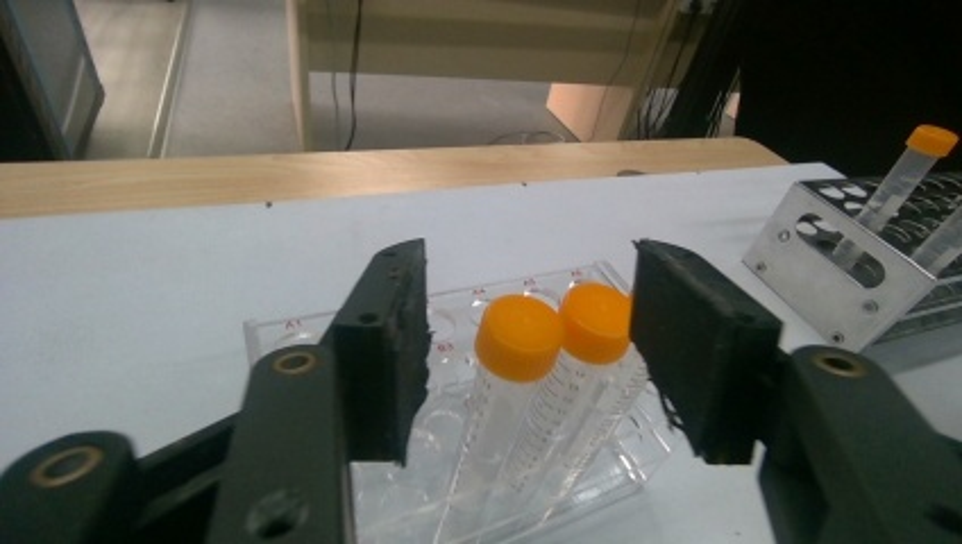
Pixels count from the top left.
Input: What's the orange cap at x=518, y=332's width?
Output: 20mm
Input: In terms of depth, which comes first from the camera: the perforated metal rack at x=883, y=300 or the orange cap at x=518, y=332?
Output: the orange cap
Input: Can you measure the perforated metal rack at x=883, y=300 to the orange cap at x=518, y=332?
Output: 292mm
